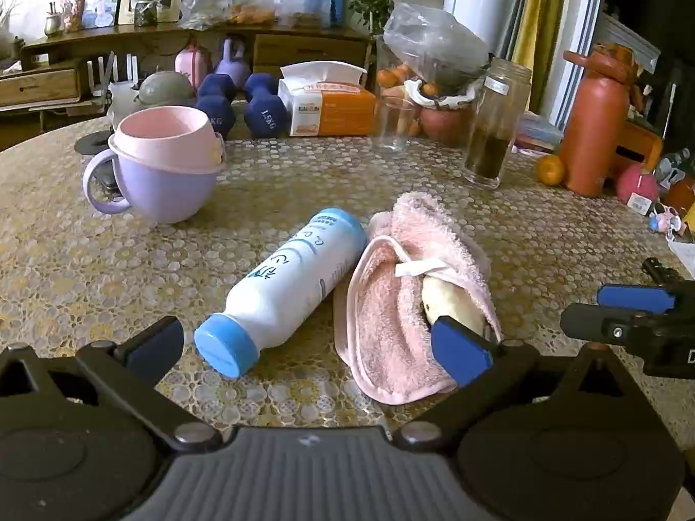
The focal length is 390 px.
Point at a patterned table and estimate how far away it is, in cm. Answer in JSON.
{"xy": [54, 254], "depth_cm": 30.5}
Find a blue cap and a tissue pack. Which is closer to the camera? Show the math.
Blue cap: at (227, 346), depth ≈ 20.8 cm
Tissue pack: at (332, 101), depth ≈ 53.5 cm
Compare the depths: 20.8 < 53.5
Closer: blue cap
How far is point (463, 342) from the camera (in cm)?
10.9
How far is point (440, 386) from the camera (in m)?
0.228
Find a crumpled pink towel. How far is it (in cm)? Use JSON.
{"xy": [410, 296], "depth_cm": 25.7}
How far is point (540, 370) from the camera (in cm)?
7.6
